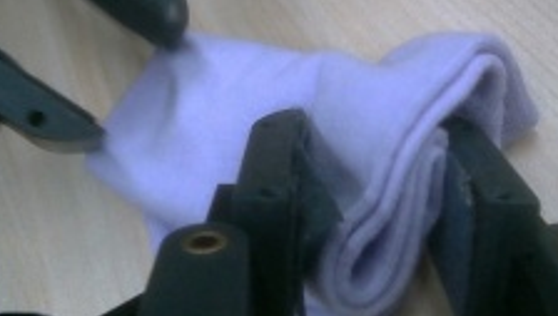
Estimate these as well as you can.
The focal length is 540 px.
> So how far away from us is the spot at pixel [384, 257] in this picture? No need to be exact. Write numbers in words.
Three inches.
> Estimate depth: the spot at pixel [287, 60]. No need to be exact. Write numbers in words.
Four inches.
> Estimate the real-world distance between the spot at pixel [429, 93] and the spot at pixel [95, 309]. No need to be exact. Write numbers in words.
Four inches.
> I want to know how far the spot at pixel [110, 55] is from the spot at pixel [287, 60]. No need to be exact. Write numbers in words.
Four inches.
